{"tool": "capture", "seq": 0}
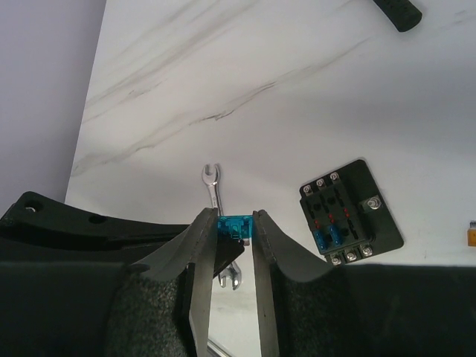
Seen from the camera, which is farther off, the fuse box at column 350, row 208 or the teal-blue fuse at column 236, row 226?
The fuse box
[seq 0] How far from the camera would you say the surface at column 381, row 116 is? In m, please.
Approximately 0.267 m
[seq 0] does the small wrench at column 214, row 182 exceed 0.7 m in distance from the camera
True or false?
False
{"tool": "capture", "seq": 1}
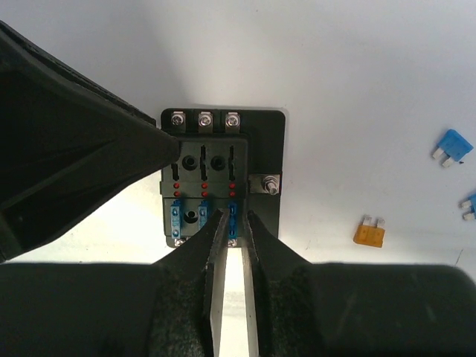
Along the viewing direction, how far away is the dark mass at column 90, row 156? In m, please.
Approximately 0.109 m
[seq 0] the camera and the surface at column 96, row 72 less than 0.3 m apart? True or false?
False
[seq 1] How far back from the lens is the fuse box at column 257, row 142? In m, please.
Approximately 0.169 m
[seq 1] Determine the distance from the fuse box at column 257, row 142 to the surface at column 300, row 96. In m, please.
Approximately 0.036 m
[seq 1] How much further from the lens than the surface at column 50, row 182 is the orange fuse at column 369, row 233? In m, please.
Approximately 0.092 m
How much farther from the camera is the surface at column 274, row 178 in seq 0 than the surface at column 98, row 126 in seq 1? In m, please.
0.220 m
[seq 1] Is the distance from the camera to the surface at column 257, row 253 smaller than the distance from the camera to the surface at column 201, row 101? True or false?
True
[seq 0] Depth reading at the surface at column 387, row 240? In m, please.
Approximately 0.251 m
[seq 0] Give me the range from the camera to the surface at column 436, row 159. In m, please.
Approximately 0.239 m
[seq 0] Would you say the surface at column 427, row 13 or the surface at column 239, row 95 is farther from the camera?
The surface at column 239, row 95
